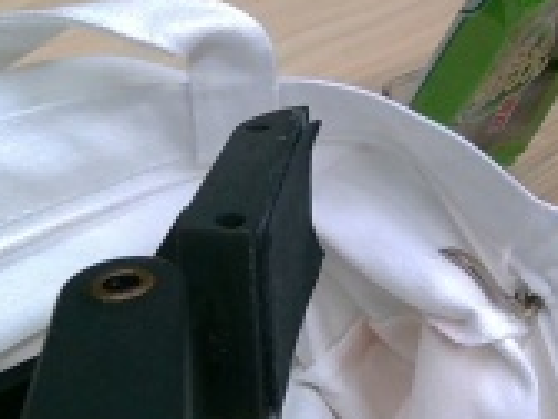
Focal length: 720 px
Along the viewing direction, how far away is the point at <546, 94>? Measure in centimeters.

30.4

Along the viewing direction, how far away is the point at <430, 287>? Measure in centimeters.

20.9

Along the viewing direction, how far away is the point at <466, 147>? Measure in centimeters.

19.4

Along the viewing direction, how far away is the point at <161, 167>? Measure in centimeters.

21.2

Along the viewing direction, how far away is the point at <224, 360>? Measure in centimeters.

8.2

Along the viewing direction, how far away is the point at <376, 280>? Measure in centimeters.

21.7

